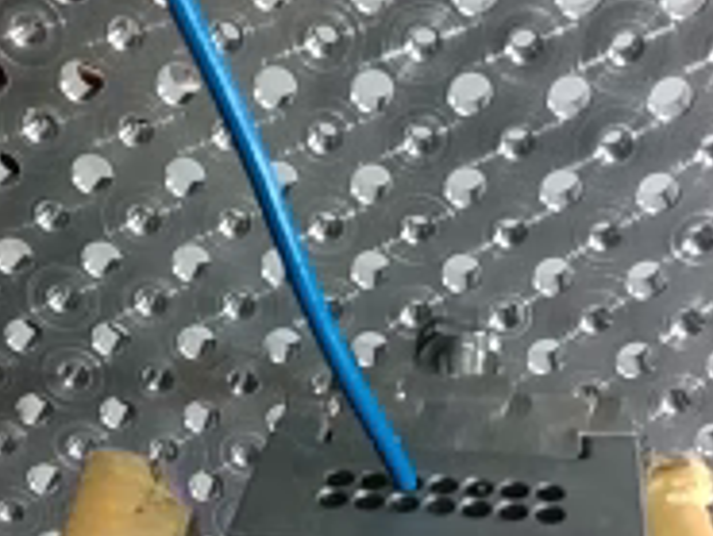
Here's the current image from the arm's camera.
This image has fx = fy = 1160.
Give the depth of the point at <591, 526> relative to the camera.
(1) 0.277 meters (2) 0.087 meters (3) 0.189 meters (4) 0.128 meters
4
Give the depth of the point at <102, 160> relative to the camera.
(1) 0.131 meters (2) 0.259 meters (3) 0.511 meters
2
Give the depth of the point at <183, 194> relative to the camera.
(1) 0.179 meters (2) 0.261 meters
2
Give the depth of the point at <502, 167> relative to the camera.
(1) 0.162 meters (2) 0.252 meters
2
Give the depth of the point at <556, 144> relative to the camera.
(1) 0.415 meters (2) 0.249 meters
2
